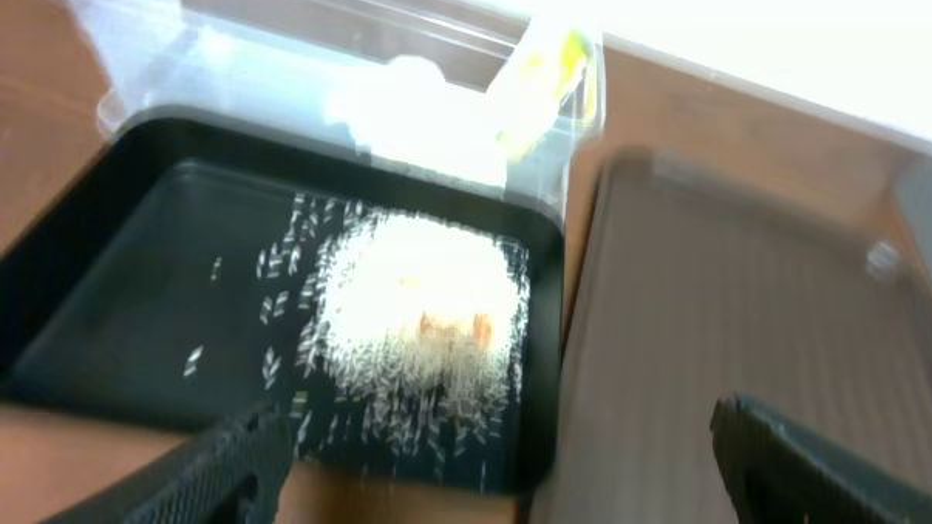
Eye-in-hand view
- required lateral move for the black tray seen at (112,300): left
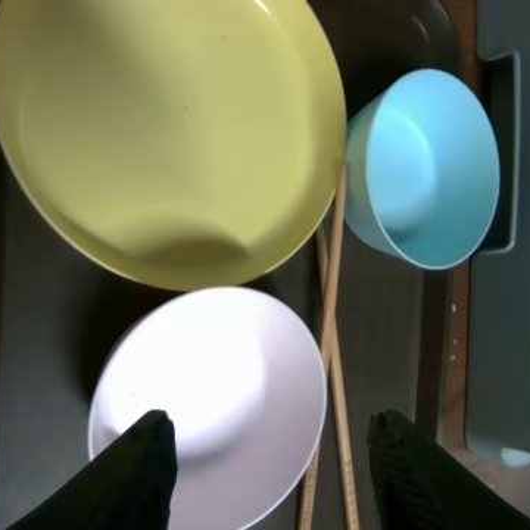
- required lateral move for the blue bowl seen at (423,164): right
